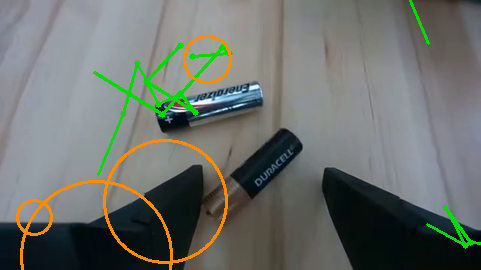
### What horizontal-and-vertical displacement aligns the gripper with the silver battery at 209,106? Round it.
The offset is 3cm left and 3cm up.

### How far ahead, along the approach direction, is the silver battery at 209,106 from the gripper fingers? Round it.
About 1cm along the axis.

